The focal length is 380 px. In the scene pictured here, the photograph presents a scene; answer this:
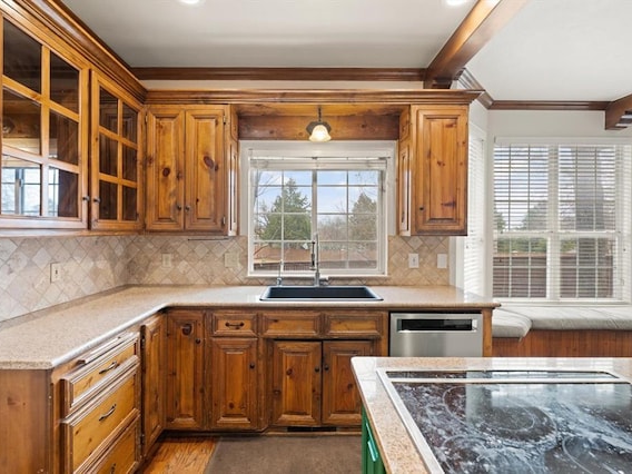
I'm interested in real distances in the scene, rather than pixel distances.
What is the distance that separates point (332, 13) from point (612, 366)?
2.31 m

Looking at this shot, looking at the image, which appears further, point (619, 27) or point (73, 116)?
point (619, 27)

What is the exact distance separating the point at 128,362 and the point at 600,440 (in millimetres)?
1942

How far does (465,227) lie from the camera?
9.12ft

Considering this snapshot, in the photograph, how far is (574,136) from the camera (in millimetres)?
3710

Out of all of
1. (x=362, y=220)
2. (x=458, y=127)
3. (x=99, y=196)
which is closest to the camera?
(x=99, y=196)

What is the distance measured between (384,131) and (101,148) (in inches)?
80.4

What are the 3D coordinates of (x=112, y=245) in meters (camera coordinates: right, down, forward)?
(-1.53, 0.06, 2.97)

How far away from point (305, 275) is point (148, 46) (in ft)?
6.80

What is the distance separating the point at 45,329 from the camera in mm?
1768

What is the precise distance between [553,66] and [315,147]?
2014 mm

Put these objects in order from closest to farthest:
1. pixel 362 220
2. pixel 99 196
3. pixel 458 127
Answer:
pixel 99 196 → pixel 458 127 → pixel 362 220

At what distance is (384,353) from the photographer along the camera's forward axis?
96.5 inches

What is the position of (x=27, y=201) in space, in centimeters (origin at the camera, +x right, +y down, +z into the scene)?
(-122, -15, 168)

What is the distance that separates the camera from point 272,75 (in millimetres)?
3139

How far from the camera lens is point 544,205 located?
3.73 meters

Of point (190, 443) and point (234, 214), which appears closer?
point (190, 443)

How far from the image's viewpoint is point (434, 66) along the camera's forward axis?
290cm

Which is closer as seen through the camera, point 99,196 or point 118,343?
point 118,343

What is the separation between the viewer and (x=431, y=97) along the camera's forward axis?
276 cm

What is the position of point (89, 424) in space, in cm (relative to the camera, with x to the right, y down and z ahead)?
(-92, 76, 160)

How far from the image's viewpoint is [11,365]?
138 centimetres

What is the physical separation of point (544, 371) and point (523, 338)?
2299 millimetres
